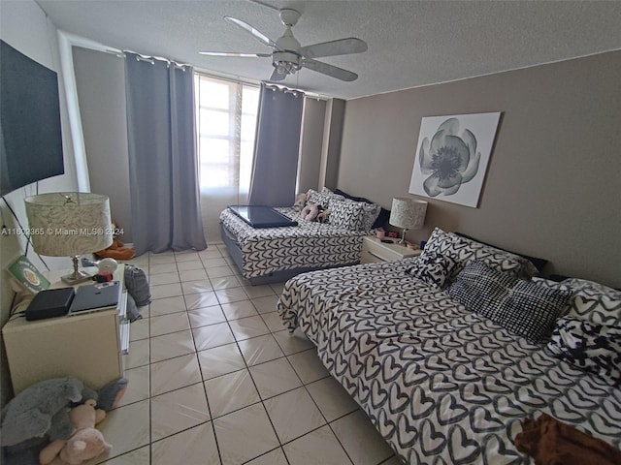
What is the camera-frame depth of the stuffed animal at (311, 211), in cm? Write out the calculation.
Edges: (300, 212), (319, 211)
Real span across the view ≈ 25.4 cm
Span in pixels = √((319 − 300)² + (212 − 211)²) = 19 px
Focal length ≈ 280 px
Depth = focal length × real span ÷ span in pixels = 280 × 25.4 ÷ 19 = 374.3 cm
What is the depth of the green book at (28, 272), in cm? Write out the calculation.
Edges: (16, 257), (45, 289)
Real span across the view ≈ 23.4 cm
Span in pixels = √((45 − 16)² + (289 − 257)²) = 43 px
Depth = focal length × real span ÷ span in pixels = 280 × 23.4 ÷ 43 = 152.4 cm
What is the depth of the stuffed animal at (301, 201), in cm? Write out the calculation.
Edges: (304, 192), (297, 211)
Real span across the view ≈ 30.4 cm
Span in pixels = √((304 − 297)² + (211 − 192)²) = 20 px
Depth = focal length × real span ÷ span in pixels = 280 × 30.4 ÷ 20 = 425.6 cm
